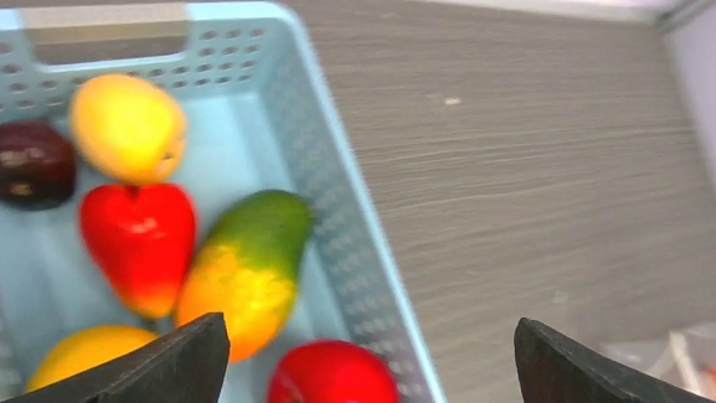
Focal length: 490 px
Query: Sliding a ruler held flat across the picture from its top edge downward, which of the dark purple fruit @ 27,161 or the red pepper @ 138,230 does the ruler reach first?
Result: the dark purple fruit
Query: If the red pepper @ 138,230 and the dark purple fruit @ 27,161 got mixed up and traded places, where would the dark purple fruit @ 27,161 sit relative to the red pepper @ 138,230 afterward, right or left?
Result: right
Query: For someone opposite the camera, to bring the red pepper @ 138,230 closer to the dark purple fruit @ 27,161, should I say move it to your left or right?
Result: right
